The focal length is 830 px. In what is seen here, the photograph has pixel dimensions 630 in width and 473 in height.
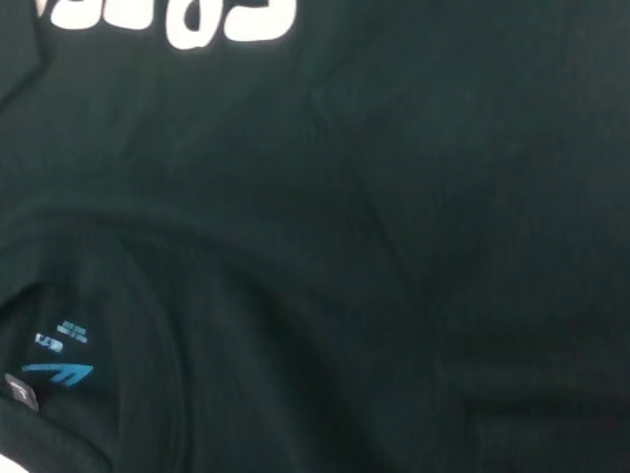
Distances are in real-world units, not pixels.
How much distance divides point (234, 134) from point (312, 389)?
9.9 cm

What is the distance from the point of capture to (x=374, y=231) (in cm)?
26.3

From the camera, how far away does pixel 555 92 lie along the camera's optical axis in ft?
0.769

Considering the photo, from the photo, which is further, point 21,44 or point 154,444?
point 21,44

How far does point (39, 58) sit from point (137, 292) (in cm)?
14.0

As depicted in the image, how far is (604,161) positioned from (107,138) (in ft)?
0.685

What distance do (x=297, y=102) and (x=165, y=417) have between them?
12.3 centimetres

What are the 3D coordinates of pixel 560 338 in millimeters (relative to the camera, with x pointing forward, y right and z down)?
(224, 65, 27)

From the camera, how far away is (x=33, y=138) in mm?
382

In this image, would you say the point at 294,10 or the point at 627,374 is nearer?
the point at 627,374

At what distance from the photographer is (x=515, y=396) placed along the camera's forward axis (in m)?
0.228

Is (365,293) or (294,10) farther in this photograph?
(294,10)

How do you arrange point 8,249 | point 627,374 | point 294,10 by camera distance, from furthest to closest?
point 8,249 → point 294,10 → point 627,374

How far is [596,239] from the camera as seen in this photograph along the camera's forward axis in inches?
8.74

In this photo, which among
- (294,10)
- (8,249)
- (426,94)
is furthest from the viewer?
(8,249)

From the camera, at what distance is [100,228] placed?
1.124ft

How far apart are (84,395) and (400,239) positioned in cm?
15.1

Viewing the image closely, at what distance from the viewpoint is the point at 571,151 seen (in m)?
0.229

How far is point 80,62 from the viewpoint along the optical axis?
37.2 centimetres

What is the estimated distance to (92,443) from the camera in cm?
32.3

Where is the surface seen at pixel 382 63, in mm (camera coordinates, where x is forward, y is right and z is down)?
(272, 22, -57)

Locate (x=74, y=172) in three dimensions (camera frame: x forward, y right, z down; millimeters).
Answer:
(359, -104, -28)

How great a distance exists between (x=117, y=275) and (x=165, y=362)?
46mm
